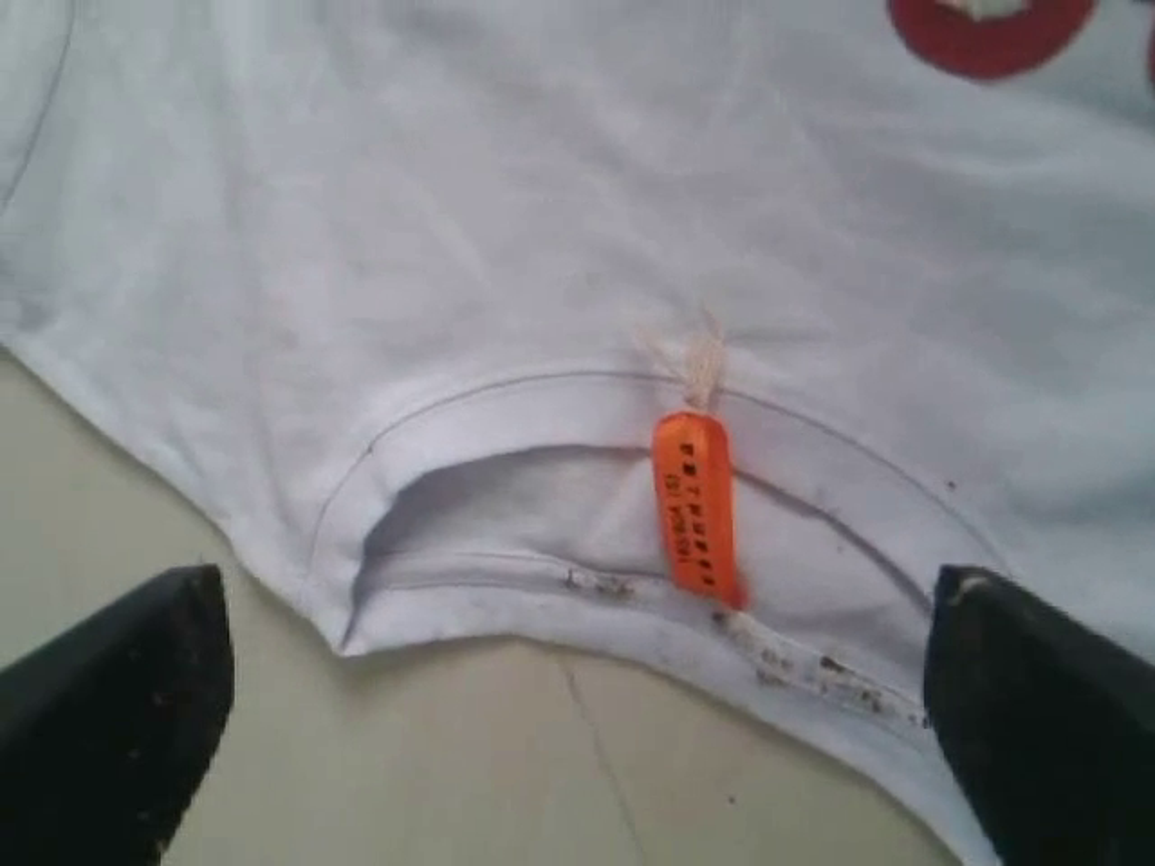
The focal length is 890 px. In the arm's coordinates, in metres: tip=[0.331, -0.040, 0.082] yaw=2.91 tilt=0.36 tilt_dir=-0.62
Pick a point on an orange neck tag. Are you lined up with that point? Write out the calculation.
Orange neck tag: pixel (699, 507)
Spot straight below the gripper: (708, 452)
Error right in the picture ≈ -0.002 m
Error up in the picture ≈ -0.013 m
Picture right, in the arm's axes = (cos(yaw), sin(yaw)) = (cos(2.91), sin(2.91)) = (-0.973, 0.230)
Picture up, in the arm's axes = (-sin(yaw), cos(yaw)) = (-0.230, -0.973)
Move = error right · picture right + error up · picture up = -0.002 · (-0.973, 0.230) + (-0.013) · (-0.230, -0.973) = (0.005, 0.012) m
Target = tip + move = (0.331, -0.040) + (0.005, 0.012) = (0.336, -0.028) m
Length of the move = √(0.005² + 0.012²) = 0.013 m
Lined up (within 0.02 m)? 0.013 < 0.02, so yes
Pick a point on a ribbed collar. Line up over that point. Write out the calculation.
Ribbed collar: pixel (544, 578)
Spot straight below the gripper: (708, 452)
Error right in the picture ≈ -0.046 m
Error up in the picture ≈ -0.044 m
Picture right, in the arm's axes = (cos(yaw), sin(yaw)) = (cos(2.91), sin(2.91)) = (-0.973, 0.230)
Picture up, in the arm's axes = (-sin(yaw), cos(yaw)) = (-0.230, -0.973)
Move = error right · picture right + error up · picture up = -0.046 · (-0.973, 0.230) + (-0.044) · (-0.230, -0.973) = (0.055, 0.032) m
Target = tip + move = (0.331, -0.040) + (0.055, 0.032) = (0.386, -0.008) m
Length of the move = √(0.055² + 0.032²) = 0.064 m
Lined up already (within 0.02 m)? 0.064 ≥ 0.02, so no
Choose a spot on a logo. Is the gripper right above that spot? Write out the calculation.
Logo: pixel (991, 27)
Spot straight below the gripper: (708, 452)
Error right in the picture ≈ 0.050 m
Error up in the picture ≈ 0.090 m
Picture right, in the arm's axes = (cos(yaw), sin(yaw)) = (cos(2.91), sin(2.91)) = (-0.973, 0.230)
Picture up, in the arm's axes = (-sin(yaw), cos(yaw)) = (-0.230, -0.973)
Move = error right · picture right + error up · picture up = 0.050 · (-0.973, 0.230) + 0.090 · (-0.230, -0.973) = (-0.069, -0.076) m
Target = tip + move = (0.331, -0.040) + (-0.069, -0.076) = (0.262, -0.116) m
Length of the move = √((-0.069)² + (-0.076)²) = 0.103 m
Lined up (within 0.02 m)? 0.103 ≥ 0.02, so no
